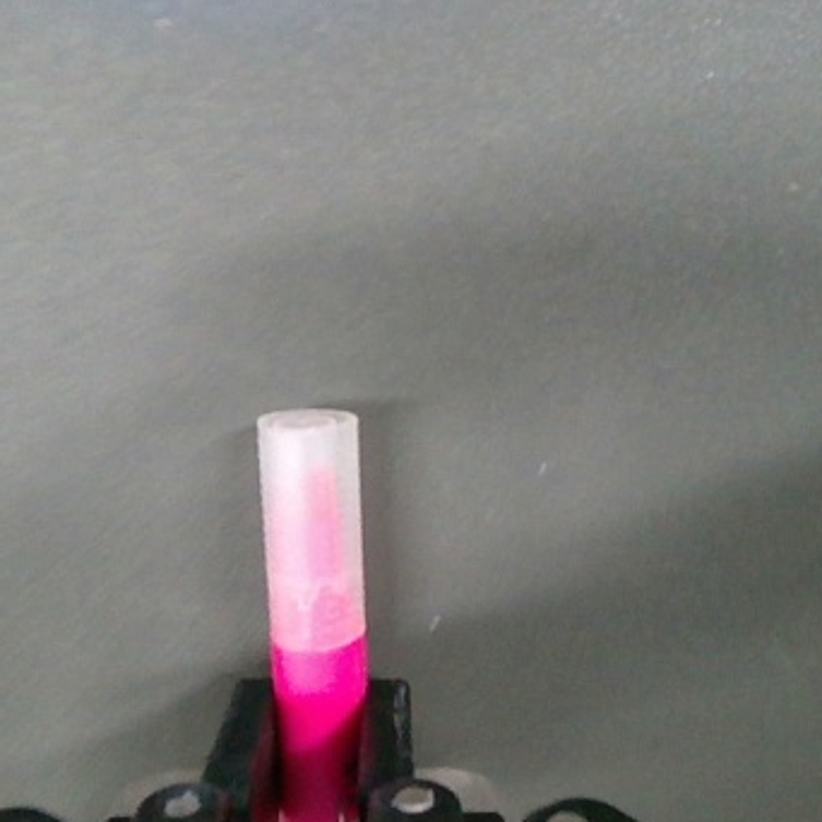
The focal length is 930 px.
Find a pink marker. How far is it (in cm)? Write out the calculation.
Position in the image: (308, 448)
Endpoints: (276, 701), (362, 697)
Span in the image = sqrt((362 - 276)**2 + (701 - 697)**2) = 86 px
Real span ~ 1.4 cm
Distance = focal length * real span / span in the image = 930 * 1.4 / 86 = 15.1 cm
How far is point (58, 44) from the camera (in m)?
0.14
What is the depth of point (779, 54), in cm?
14.9
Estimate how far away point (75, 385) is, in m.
0.16
